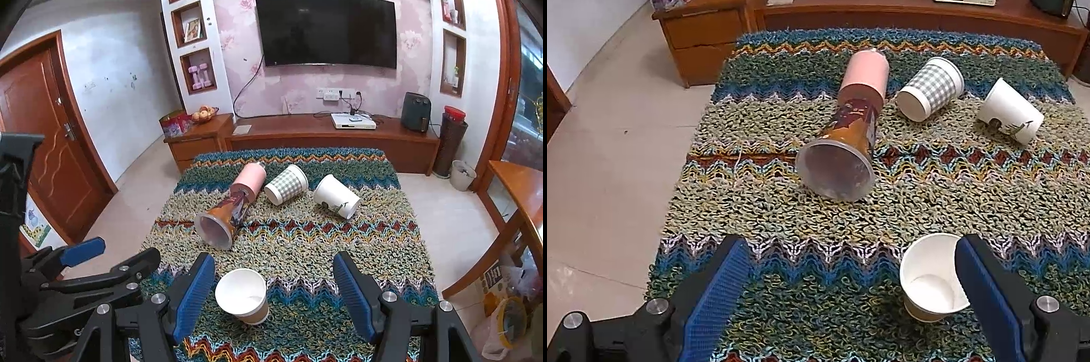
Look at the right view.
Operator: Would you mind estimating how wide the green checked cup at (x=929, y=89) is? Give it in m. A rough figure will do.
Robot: It's about 0.06 meters across.
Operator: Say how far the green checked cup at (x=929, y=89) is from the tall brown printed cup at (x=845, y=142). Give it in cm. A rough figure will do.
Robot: They're about 16 centimeters apart.
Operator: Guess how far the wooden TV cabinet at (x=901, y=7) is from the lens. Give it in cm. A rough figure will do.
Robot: It's about 136 centimeters away.
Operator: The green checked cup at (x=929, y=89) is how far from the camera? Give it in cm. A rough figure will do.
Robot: About 43 centimeters from the camera.
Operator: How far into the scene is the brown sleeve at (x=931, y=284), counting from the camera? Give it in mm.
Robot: That's 306 millimeters.
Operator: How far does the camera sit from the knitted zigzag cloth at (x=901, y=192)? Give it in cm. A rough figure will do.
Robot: It's roughly 39 centimeters from the lens.
